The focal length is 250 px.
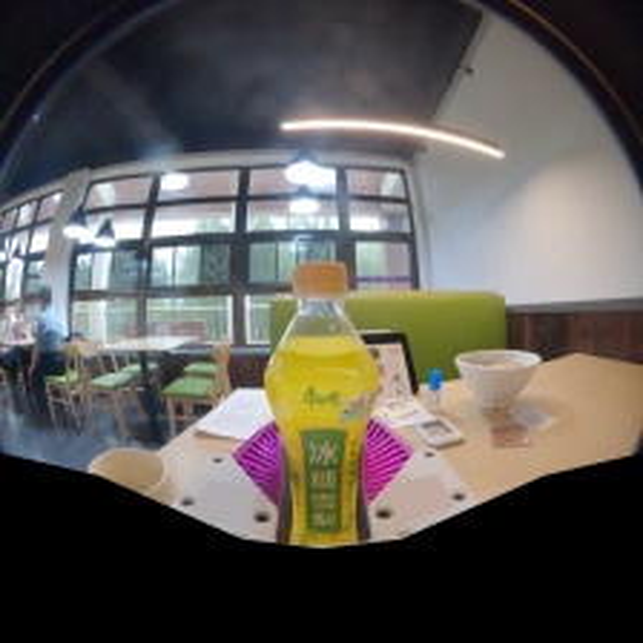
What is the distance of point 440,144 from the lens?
6.603 feet

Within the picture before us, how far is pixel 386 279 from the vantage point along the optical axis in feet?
10.59

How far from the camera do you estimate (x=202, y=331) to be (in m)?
2.96

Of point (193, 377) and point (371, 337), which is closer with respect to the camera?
point (371, 337)

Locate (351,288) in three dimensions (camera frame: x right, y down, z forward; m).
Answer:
(0.360, -0.400, 3.144)

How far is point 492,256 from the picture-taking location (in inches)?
63.98

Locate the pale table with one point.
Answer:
(575, 432)

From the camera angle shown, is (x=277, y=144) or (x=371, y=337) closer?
(x=371, y=337)

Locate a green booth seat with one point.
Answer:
(432, 322)

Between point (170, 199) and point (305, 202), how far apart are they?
2.10 meters

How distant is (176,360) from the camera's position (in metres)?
2.59

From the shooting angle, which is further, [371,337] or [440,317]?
[440,317]

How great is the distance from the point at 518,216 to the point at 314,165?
161.3cm

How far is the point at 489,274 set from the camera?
5.576 ft

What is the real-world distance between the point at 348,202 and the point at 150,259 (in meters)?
2.83

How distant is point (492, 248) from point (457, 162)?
98.6 centimetres

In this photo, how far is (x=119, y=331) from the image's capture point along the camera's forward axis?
2.65 meters

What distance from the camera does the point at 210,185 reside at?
285.2 cm

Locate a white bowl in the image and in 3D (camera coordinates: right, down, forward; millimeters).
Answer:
(498, 377), at (298, 98, 342)

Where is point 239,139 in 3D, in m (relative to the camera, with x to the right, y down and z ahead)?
(-1.125, -2.439, 2.574)
